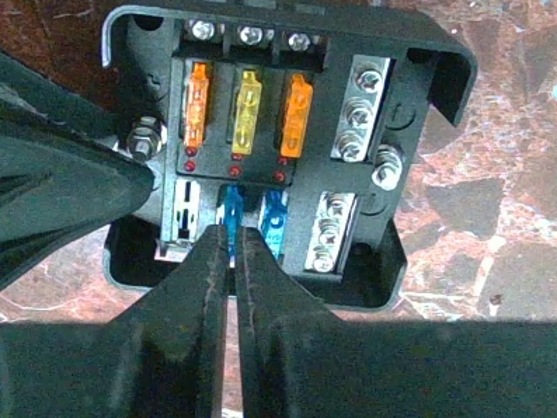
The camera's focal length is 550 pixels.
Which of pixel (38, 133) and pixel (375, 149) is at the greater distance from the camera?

pixel (375, 149)

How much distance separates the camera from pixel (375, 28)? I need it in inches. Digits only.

5.0

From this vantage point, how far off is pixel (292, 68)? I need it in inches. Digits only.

5.3

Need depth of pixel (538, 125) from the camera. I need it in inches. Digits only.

6.9

